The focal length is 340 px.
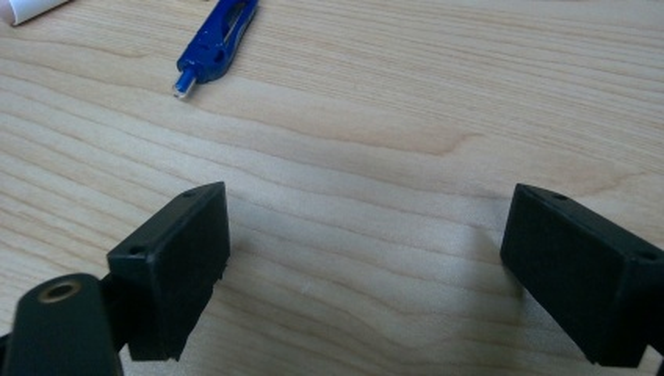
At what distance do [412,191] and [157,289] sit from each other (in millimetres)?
79

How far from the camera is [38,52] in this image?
14.2 cm

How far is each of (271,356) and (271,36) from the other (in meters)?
0.12

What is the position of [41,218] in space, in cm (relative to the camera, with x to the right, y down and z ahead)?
(-9.2, 1.0, 10.7)

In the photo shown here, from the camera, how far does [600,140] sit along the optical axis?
12.1 centimetres

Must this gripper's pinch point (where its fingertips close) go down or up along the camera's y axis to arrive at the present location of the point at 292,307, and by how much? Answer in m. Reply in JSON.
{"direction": "down", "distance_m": 0.028}

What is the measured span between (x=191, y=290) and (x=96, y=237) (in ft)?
0.18

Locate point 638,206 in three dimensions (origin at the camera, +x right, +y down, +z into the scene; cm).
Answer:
(10.0, 0.6, 11.0)

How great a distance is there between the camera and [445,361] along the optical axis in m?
0.09

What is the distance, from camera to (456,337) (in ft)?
0.31

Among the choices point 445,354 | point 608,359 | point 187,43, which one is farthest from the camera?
point 187,43

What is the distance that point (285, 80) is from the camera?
0.13 m

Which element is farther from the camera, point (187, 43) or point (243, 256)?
point (187, 43)

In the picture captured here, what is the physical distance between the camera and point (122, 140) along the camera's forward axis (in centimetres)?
12.1

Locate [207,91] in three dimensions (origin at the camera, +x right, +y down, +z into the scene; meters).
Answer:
(-0.048, -0.037, 0.131)

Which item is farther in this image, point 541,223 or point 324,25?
point 324,25

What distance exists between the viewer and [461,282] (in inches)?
3.92

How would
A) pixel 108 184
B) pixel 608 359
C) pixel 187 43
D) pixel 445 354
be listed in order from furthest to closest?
1. pixel 187 43
2. pixel 108 184
3. pixel 445 354
4. pixel 608 359

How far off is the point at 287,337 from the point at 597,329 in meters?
0.07

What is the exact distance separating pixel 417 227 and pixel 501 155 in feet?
0.14

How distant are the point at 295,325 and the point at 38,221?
0.289 ft

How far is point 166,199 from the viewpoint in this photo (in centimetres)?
11.1

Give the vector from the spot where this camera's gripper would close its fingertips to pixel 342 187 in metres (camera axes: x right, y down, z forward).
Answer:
(-0.005, -0.007, 0.001)

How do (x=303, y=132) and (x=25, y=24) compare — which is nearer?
(x=303, y=132)

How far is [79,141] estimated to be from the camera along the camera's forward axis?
0.12 metres

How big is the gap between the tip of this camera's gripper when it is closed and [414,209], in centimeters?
1.8

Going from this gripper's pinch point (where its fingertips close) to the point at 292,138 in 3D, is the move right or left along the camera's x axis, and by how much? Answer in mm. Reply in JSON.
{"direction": "left", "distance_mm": 23}
